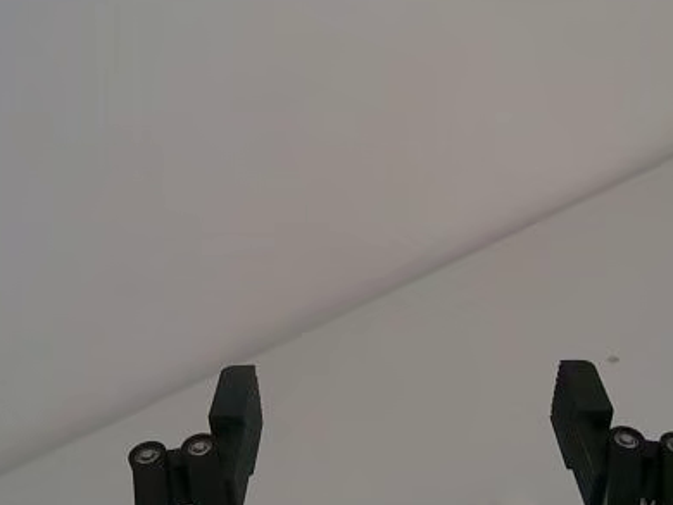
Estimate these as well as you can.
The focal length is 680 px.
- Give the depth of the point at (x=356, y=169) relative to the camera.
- 404 millimetres
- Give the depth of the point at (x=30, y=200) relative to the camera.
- 318 millimetres
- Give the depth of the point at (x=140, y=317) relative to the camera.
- 366 millimetres
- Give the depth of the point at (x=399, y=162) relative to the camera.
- 420 millimetres
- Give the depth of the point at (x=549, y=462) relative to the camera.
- 284 millimetres
